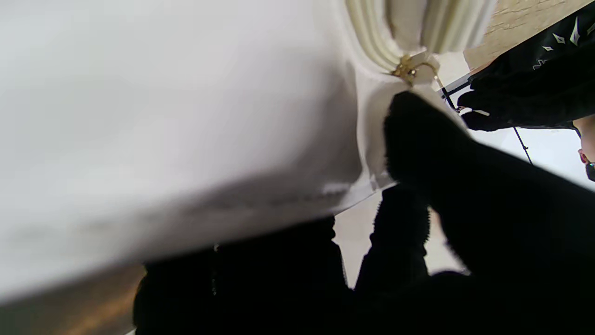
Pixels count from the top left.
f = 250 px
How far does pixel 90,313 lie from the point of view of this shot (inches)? About 10.2 inches from the camera.
